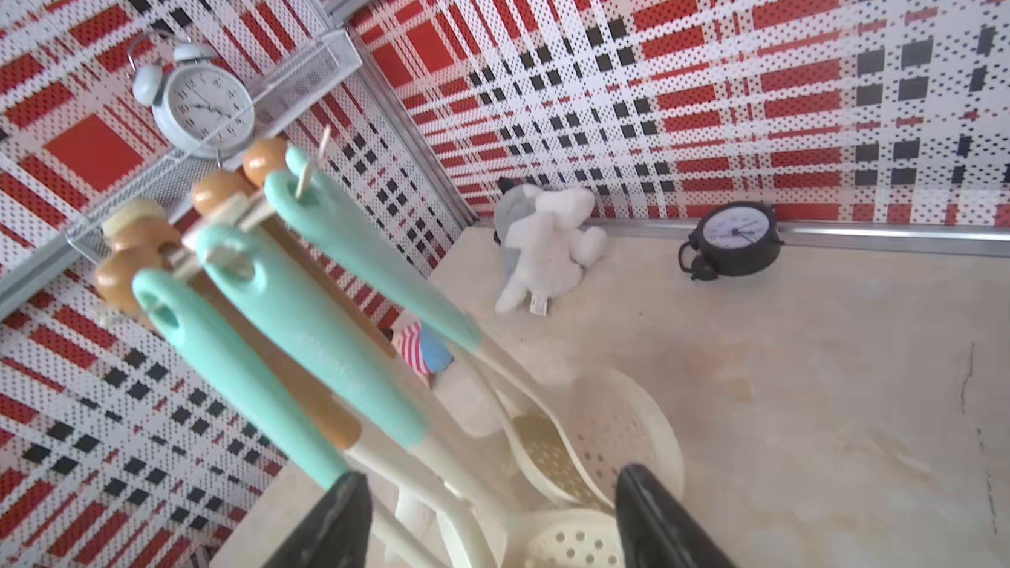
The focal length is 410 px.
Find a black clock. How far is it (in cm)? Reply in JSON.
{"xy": [736, 243], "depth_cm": 49.3}
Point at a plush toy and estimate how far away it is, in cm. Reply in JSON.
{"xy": [539, 218], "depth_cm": 57.8}
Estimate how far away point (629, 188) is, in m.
0.67
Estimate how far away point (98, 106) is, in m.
0.53
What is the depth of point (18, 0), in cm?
47.5
